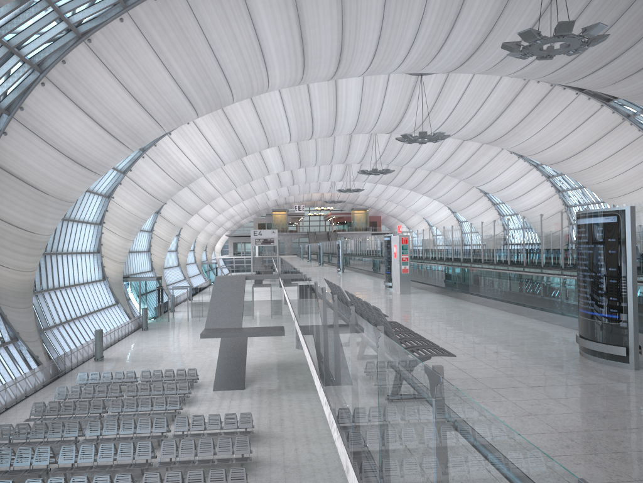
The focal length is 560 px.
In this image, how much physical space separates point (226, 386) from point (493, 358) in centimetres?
2048

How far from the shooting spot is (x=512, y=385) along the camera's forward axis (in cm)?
582

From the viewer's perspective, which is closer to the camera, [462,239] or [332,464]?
[332,464]

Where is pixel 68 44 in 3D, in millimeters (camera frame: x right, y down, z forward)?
(-10290, -7970, 22616)

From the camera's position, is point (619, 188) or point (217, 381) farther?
point (619, 188)

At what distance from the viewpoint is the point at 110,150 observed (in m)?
28.5

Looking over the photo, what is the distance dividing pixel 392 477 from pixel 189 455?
15265mm

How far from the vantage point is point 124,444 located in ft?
53.7

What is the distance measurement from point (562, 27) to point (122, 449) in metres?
20.6

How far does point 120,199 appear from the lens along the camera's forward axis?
43.5 meters

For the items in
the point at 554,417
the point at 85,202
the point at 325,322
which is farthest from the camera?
the point at 85,202

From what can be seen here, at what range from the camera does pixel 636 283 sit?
21.0 feet

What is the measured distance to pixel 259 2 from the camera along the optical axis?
2414 centimetres

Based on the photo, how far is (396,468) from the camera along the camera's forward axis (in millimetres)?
2431

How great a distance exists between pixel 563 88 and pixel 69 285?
127 ft

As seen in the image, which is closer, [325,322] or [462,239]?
[325,322]

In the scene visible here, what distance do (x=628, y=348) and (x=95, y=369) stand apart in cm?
2975

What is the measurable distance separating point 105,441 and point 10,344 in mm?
12474

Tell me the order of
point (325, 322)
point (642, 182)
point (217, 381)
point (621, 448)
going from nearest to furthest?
point (621, 448)
point (325, 322)
point (217, 381)
point (642, 182)

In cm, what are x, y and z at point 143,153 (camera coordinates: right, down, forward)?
(-1330, -654, 4159)

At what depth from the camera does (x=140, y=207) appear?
4552 cm

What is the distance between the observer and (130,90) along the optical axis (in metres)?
25.7

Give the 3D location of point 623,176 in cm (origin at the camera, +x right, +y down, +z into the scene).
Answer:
(2638, -568, 4868)
